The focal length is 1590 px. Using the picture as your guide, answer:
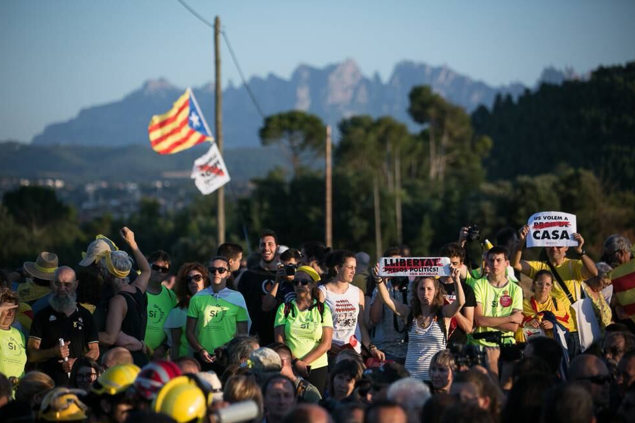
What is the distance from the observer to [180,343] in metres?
14.4

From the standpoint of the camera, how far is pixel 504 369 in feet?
36.9

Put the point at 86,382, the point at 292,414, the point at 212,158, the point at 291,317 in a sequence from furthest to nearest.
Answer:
the point at 212,158 > the point at 291,317 > the point at 86,382 > the point at 292,414

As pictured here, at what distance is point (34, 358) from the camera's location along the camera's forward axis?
12.7m

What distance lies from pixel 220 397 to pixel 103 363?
1.86 m

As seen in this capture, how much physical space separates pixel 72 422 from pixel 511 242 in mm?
7348

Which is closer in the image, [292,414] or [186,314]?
[292,414]

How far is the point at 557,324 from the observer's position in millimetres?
14087

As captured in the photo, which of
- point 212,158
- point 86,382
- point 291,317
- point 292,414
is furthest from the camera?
point 212,158

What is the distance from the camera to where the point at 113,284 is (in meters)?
14.2

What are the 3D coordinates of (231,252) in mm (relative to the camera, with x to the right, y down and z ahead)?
(-860, 409, 15804)

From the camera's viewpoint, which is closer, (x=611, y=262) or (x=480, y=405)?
(x=480, y=405)

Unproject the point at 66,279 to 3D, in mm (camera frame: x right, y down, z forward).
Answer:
(-2005, 542, 12694)

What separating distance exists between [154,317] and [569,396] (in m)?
7.13

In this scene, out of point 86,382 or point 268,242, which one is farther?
point 268,242

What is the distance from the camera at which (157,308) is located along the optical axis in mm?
14820

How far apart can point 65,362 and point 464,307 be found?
3.37 metres

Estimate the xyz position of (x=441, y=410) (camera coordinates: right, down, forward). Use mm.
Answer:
(659, 1061, 8469)

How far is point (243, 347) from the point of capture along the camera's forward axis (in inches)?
471

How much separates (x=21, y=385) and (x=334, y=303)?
4056mm

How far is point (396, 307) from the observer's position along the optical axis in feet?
45.5

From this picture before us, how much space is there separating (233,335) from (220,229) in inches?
763

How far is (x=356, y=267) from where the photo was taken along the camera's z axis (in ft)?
57.4
